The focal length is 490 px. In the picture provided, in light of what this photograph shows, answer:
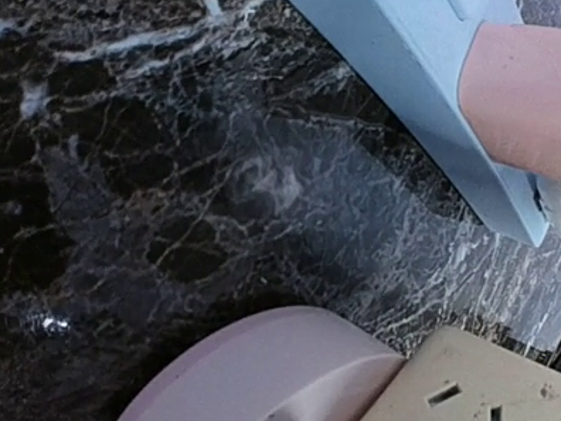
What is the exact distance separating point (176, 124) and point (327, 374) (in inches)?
2.33

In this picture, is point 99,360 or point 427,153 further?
point 427,153

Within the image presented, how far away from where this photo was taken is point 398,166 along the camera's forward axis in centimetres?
14.6

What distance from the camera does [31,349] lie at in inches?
3.29

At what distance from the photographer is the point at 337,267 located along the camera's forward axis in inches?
5.49

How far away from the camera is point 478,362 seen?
0.339 feet

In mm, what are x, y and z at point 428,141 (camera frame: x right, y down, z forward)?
(44, -21, 140)

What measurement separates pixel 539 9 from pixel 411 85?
5.64 inches

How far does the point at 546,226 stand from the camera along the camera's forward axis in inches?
7.31

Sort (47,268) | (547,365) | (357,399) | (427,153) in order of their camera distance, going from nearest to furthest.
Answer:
(47,268)
(357,399)
(427,153)
(547,365)

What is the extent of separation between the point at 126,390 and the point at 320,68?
0.289 feet

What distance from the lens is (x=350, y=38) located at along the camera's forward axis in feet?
0.34

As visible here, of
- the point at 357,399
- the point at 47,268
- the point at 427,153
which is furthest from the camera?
the point at 427,153

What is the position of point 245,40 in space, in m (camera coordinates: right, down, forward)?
(-0.007, -0.036, 0.098)

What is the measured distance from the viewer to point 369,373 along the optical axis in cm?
10.4

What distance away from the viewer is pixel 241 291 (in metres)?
0.12

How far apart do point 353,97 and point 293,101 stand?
2.1 centimetres

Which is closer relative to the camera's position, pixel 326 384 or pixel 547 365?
pixel 326 384

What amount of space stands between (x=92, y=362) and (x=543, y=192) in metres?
0.15

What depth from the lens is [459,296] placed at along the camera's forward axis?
208 millimetres

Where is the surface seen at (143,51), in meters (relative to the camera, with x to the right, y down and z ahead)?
(-0.025, -0.029, 0.084)

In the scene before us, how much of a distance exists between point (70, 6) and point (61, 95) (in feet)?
0.05

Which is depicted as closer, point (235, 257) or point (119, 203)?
point (119, 203)
